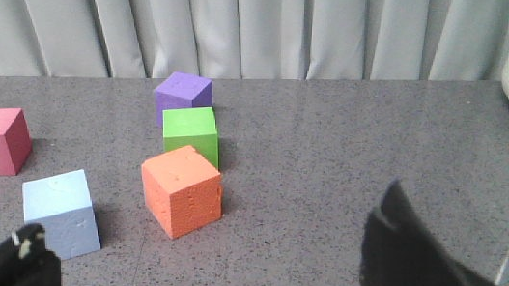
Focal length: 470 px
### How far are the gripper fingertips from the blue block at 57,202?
35.8 centimeters

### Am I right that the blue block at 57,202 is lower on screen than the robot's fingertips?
no

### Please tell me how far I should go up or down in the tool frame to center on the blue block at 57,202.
15.4 centimeters down

